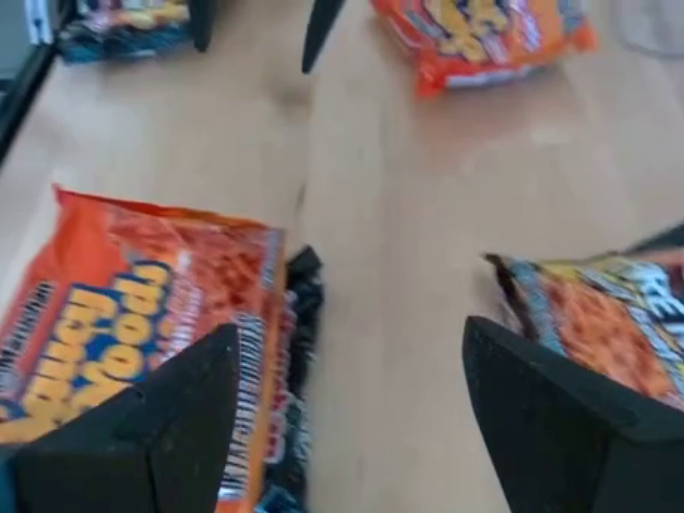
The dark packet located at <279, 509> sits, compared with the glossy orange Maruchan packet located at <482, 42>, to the left in the photo.
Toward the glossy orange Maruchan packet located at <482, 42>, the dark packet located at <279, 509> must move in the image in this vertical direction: up.
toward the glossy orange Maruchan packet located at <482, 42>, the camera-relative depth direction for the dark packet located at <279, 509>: farther
